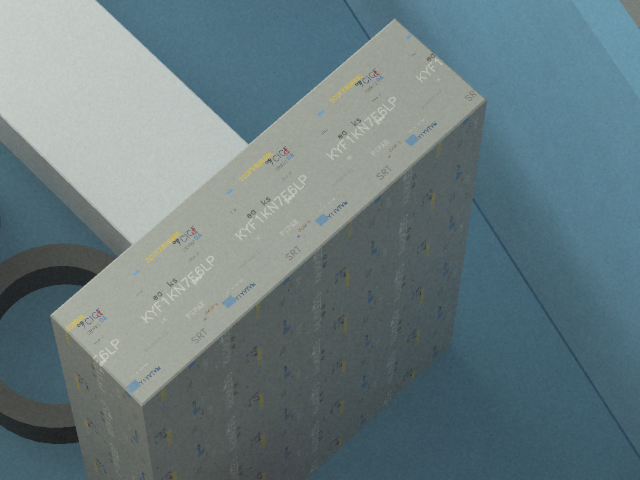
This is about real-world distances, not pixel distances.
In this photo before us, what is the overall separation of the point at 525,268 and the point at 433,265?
320 millimetres

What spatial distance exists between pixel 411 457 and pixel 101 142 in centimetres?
22.9

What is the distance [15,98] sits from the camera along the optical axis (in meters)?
1.320

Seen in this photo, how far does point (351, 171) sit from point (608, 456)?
307mm

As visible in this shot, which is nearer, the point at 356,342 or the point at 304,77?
the point at 356,342

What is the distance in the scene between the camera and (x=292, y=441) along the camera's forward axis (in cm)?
120.4

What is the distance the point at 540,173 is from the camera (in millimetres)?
1376

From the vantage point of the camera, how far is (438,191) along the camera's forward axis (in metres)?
1.096

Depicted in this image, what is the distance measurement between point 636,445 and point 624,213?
21.3cm

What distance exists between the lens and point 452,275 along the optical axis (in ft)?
3.972

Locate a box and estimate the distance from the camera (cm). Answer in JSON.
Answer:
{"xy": [285, 283], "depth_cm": 102.6}

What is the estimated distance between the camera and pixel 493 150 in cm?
143.6

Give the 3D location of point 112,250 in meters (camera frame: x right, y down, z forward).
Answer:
(-0.109, 0.006, 1.325)

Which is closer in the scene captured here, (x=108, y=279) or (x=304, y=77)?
(x=108, y=279)

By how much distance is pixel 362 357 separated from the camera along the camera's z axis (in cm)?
119.2

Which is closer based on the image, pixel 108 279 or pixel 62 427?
pixel 108 279

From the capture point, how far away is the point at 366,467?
1278 mm

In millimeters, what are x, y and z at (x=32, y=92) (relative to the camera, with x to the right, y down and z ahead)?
(-151, -77, 1321)
